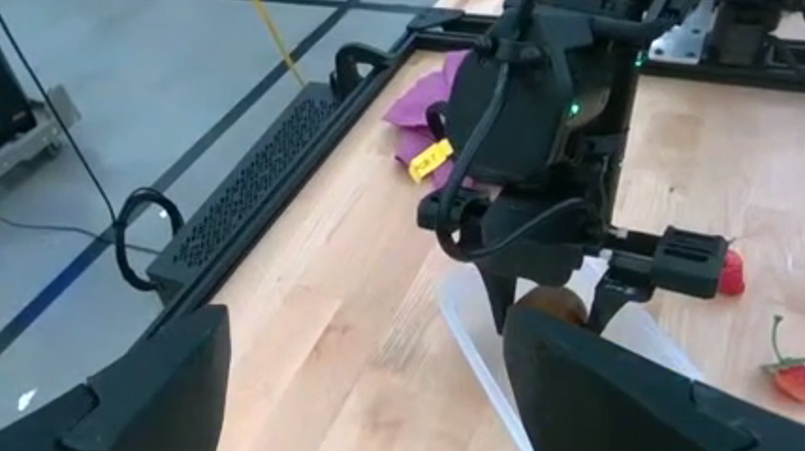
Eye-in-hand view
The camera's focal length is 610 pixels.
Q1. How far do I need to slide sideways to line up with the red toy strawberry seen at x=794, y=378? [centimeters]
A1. Right by 30 centimeters.

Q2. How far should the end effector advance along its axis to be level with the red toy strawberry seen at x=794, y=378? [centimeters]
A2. 24 centimeters.

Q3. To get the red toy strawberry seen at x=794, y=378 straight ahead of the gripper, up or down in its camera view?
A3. Down.

